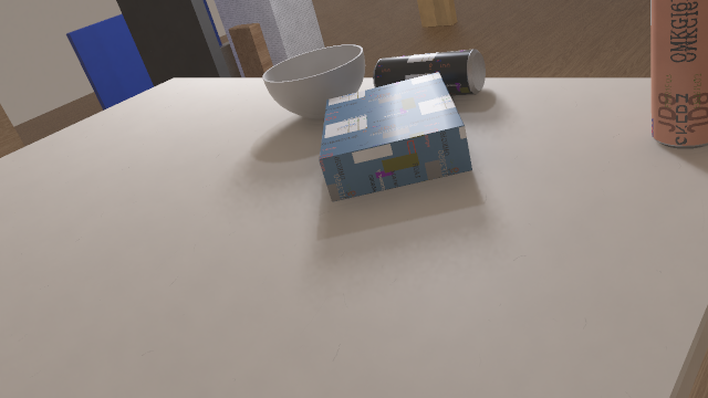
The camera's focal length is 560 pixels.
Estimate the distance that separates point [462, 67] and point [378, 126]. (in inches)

6.7 inches

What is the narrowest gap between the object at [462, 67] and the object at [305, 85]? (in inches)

0.5 inches

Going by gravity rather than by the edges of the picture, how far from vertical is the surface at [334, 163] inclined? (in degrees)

1°

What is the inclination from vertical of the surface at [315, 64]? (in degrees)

12°

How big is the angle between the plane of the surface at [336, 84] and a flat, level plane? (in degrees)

77°

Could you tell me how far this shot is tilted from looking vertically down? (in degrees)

62°

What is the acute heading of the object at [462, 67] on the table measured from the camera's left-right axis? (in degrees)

30°

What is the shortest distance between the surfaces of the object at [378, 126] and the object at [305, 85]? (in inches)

1.2 inches

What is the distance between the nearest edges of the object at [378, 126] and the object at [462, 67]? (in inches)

0.8 inches

